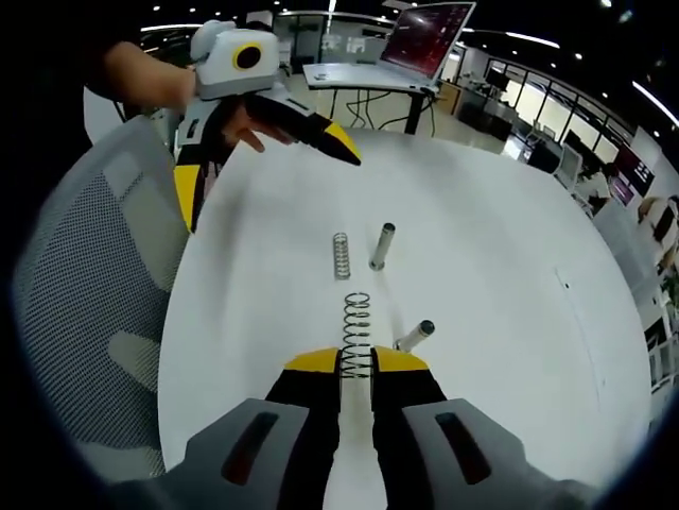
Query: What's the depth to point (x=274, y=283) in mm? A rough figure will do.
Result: 213 mm
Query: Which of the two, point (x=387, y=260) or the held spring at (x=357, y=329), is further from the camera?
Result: Point (x=387, y=260)
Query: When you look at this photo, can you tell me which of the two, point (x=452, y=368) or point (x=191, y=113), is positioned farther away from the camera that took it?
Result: Point (x=452, y=368)
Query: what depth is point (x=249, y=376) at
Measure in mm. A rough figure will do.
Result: 152 mm
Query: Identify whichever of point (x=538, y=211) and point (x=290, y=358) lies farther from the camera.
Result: Point (x=538, y=211)
